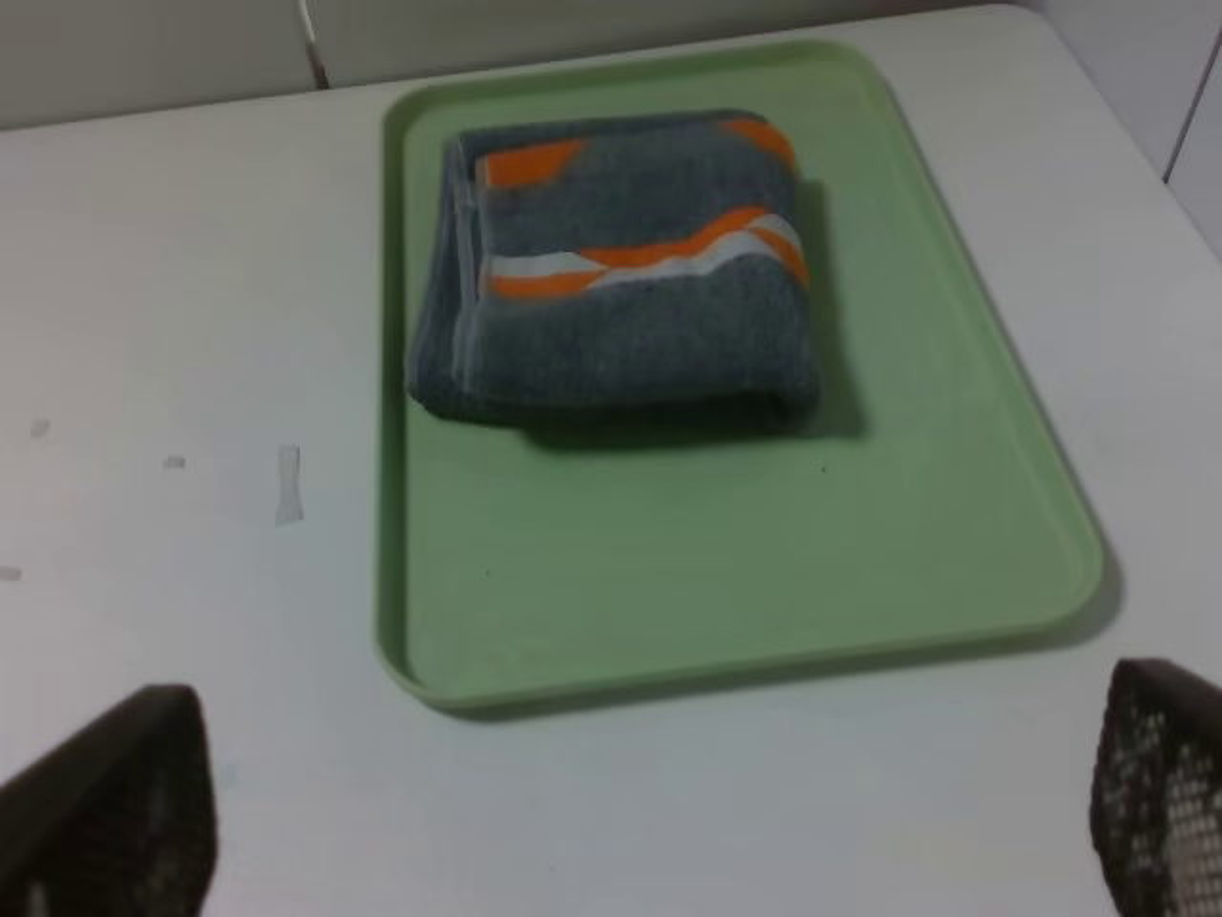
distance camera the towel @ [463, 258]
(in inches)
about 19.9 in
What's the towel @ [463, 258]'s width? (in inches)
about 6.5 in
